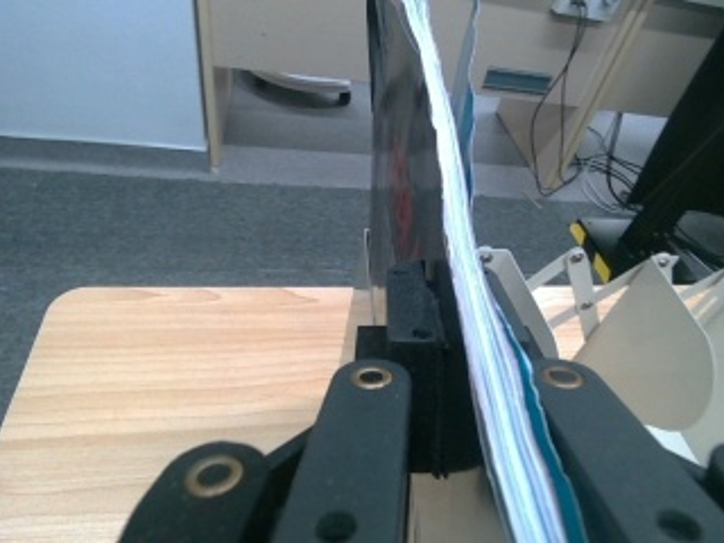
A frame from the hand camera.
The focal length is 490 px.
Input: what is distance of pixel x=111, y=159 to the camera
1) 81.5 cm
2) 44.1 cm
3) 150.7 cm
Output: 3)
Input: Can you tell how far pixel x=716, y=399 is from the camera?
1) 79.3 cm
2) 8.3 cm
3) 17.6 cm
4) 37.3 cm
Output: 4)
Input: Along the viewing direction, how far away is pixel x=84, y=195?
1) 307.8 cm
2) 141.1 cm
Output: 2)
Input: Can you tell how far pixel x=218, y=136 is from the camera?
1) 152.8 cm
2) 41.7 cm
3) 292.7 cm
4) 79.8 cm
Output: 1)
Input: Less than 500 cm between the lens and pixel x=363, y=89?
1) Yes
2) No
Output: 1)
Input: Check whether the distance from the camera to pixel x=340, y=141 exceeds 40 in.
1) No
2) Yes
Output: 2)
